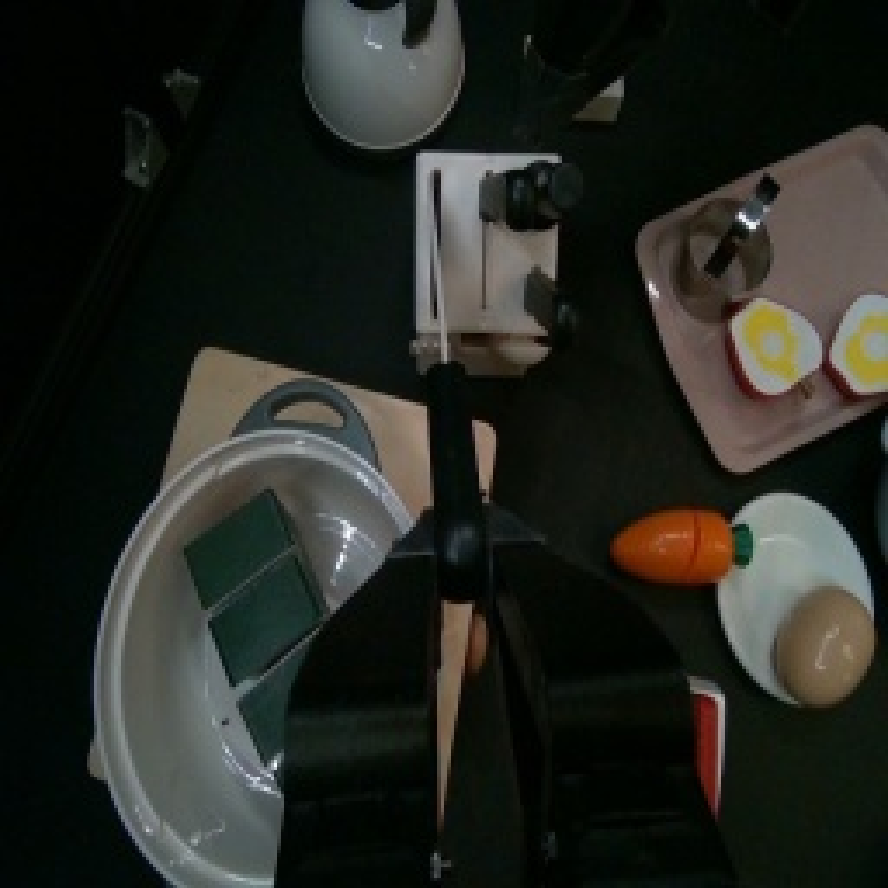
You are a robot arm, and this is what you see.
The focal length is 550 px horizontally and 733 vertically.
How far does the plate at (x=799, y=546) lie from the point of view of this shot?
339 mm.
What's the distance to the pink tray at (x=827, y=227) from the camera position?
380 mm.
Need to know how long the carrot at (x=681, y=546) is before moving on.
78 mm.
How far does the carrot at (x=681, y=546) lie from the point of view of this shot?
314 mm.
